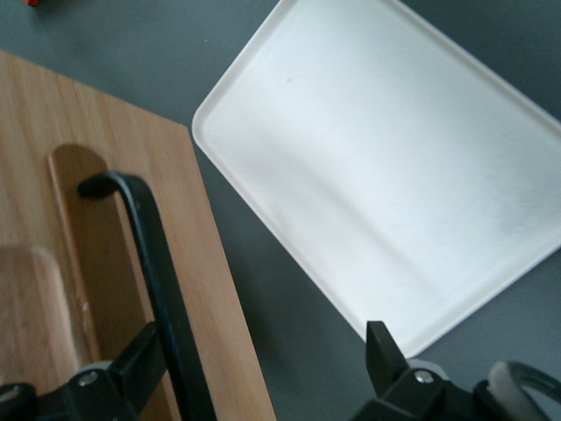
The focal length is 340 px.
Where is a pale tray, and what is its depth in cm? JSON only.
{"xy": [386, 175], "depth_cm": 35.2}
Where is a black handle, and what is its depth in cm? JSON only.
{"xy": [159, 281], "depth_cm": 12.9}
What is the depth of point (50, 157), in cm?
15.4
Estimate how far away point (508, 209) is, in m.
0.309
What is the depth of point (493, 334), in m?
0.317
